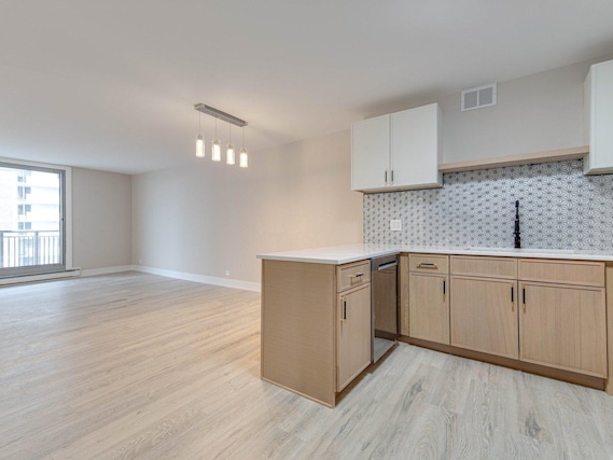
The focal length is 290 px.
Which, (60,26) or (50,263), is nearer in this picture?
(60,26)

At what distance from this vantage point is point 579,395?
6.03ft

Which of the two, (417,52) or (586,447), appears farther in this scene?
(417,52)

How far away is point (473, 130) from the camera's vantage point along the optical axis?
2.80m

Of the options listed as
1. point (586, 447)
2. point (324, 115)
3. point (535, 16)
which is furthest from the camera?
point (324, 115)

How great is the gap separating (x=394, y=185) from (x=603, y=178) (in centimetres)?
164

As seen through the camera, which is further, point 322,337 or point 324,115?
point 324,115

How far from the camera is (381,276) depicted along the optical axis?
7.73ft

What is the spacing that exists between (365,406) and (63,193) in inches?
301

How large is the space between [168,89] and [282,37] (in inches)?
56.1

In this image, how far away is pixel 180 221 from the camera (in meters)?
6.41

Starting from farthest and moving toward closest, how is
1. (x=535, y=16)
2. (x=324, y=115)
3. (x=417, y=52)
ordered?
(x=324, y=115), (x=417, y=52), (x=535, y=16)

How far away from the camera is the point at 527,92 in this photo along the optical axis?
2547mm

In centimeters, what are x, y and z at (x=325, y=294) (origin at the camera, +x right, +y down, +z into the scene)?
(13, 41, 181)

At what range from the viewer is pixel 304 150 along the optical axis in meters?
4.39

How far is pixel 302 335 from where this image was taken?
6.33ft

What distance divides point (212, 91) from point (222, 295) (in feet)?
10.2

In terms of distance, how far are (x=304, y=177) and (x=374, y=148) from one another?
4.97 ft

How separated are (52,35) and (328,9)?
76.3 inches

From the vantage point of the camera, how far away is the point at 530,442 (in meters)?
1.45

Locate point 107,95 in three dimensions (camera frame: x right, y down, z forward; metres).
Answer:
(-2.03, -1.38, 3.04)

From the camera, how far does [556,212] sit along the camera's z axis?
242cm

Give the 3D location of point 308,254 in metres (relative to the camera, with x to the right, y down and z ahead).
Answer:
(0.02, 0.18, 2.06)
